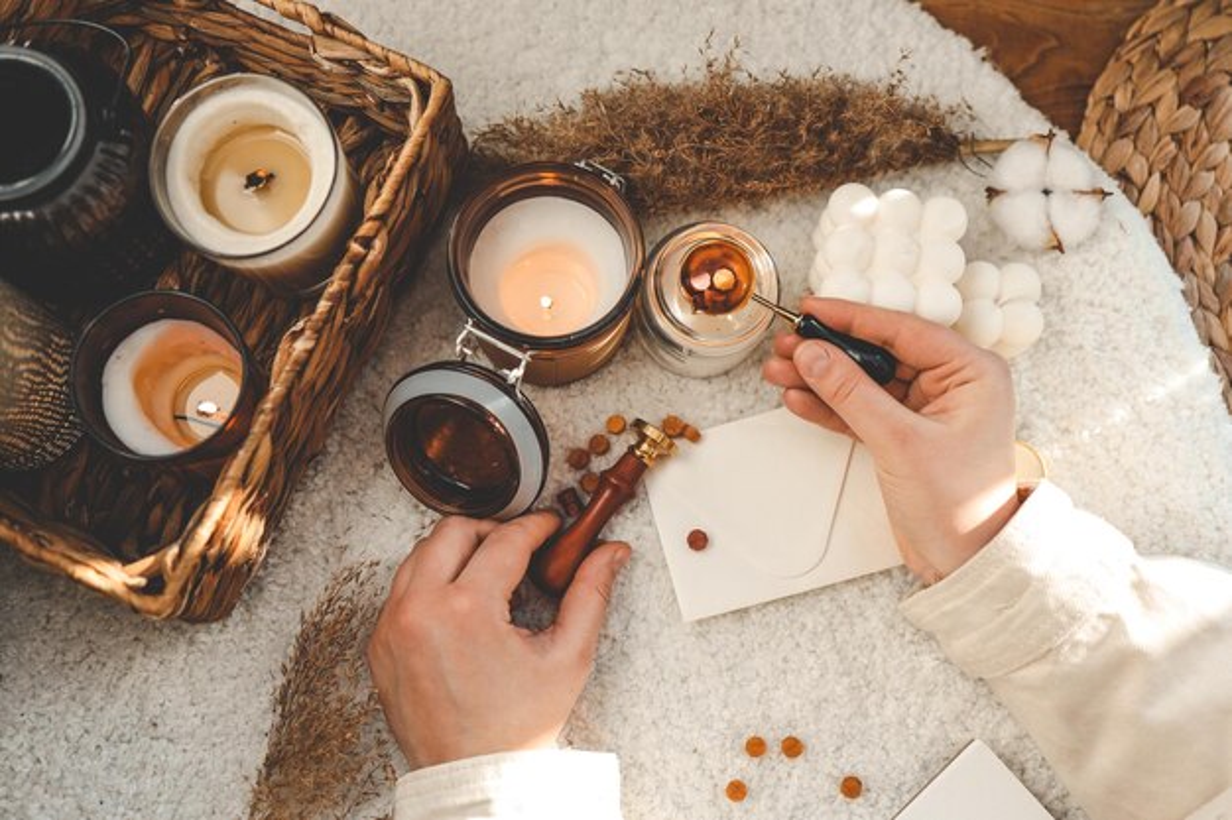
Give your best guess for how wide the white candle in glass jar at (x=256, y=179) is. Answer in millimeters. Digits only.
91
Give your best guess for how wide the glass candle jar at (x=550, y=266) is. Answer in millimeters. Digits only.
103
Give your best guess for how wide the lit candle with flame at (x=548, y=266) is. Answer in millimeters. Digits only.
83
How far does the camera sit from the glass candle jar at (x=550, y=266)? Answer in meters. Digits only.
0.82
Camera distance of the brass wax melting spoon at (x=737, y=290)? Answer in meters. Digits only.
0.80
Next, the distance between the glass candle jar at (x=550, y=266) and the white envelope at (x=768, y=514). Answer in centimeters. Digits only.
18
